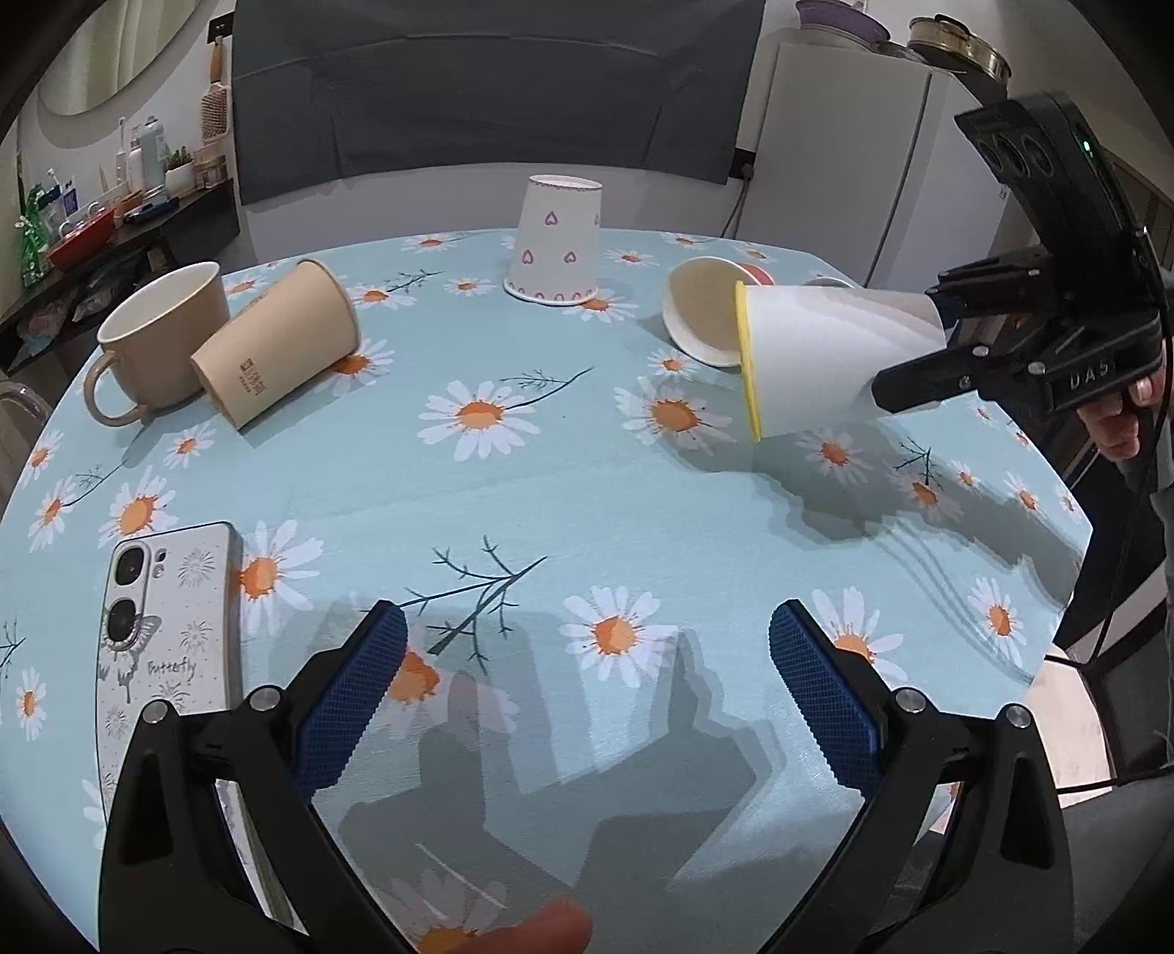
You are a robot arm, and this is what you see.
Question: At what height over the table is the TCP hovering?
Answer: 2.9 centimeters

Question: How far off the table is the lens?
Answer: 14.8 centimeters

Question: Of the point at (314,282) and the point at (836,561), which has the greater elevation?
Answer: The point at (314,282)

